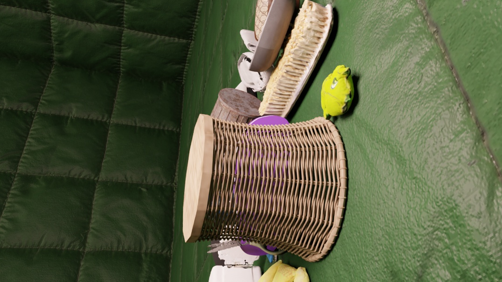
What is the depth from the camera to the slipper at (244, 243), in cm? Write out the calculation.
Opposite edges: (266, 114), (261, 255)
True span across the view ≈ 27.8 cm
Span in the image = sqrt((266 - 261)^2 + (255 - 114)^2) = 141 px
Focal length ≈ 430 px
Depth = focal length * true span / span in the image = 430 * 27.8 / 141 = 84.8 cm
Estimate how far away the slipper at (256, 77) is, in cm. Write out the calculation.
Opposite edges: (237, 63), (269, 77)
True span across the view ≈ 8.3 cm
Span in the image = sqrt((269 - 237)^2 + (77 - 63)^2) = 35 px
Depth = focal length * true span / span in the image = 430 * 8.3 / 35 = 102.0 cm
